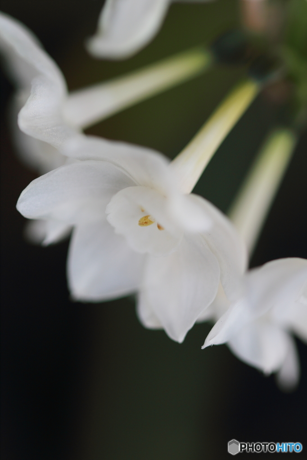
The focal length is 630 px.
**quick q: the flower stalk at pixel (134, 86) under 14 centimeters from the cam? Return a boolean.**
true

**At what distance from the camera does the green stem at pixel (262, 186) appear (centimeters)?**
around 9.2 centimeters

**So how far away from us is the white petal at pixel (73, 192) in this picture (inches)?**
around 2.9 inches

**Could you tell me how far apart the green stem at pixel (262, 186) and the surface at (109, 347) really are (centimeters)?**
around 5.8 centimeters

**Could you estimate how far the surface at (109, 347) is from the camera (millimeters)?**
around 133 millimeters

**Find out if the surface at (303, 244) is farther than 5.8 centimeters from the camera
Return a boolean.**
true

